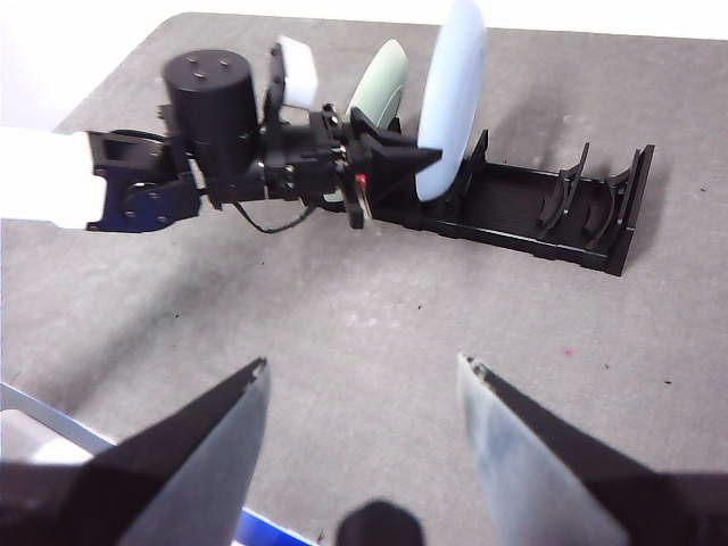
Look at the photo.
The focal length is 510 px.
### What's the z-distance of the spot at pixel (681, 440) from the camera?
444 mm

### depth of the spot at pixel (425, 130)
447 mm

### Based on this photo, what's the distance between the spot at pixel (113, 448) and the spot at pixel (54, 398)?
623 mm

### Of the spot at pixel (90, 218) and the spot at pixel (54, 398), which is a longer way from the camera?
the spot at pixel (54, 398)

### Given 200 mm, is the spot at pixel (444, 340) nearer the camera than that?
no

### I'm trying to tell which is farther from the camera, the spot at pixel (113, 448) or the spot at pixel (167, 354).
the spot at pixel (167, 354)

### Next, the distance between the spot at pixel (681, 440) and the spot at pixel (90, 218).
518 mm

### Please give distance of the spot at pixel (444, 340) from the spot at pixel (425, 130).
220 mm

